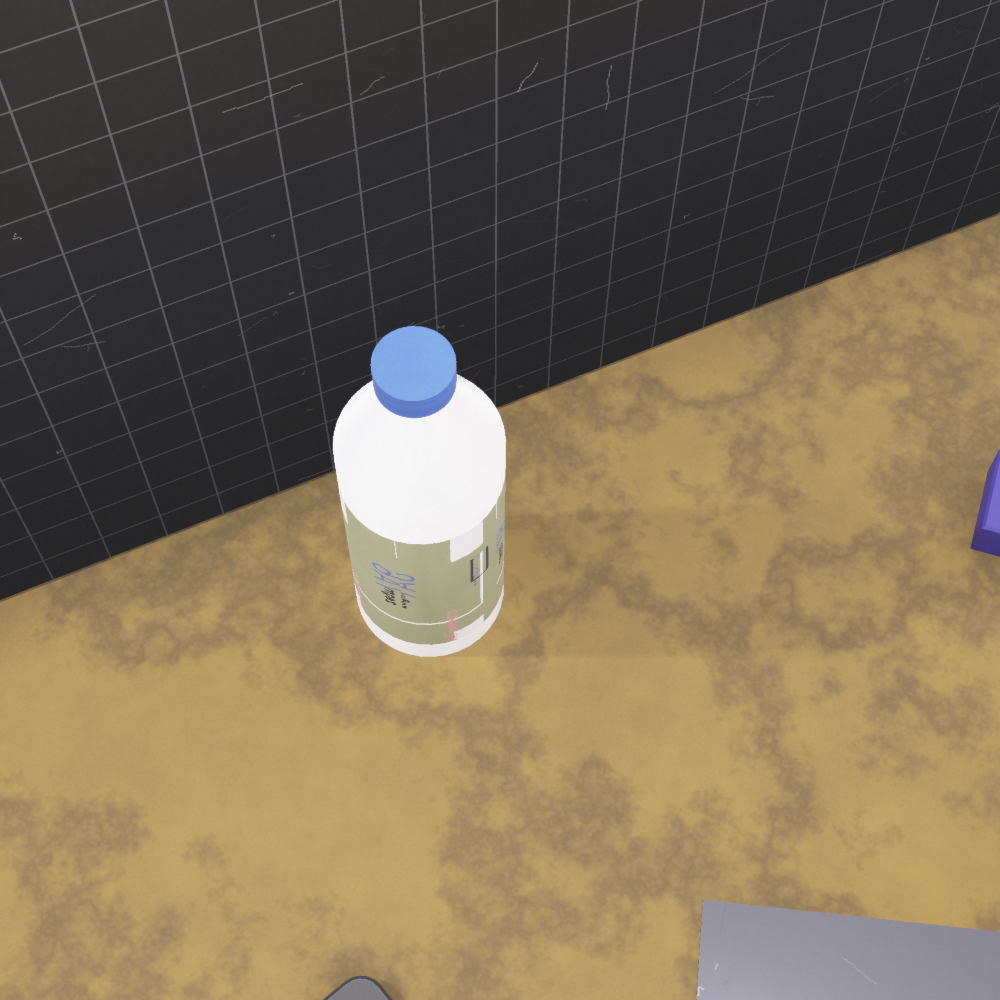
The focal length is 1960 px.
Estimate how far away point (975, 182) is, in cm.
118.4
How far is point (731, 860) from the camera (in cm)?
82.1
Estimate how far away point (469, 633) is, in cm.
84.7
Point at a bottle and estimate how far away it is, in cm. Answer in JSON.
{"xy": [423, 497], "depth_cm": 72.1}
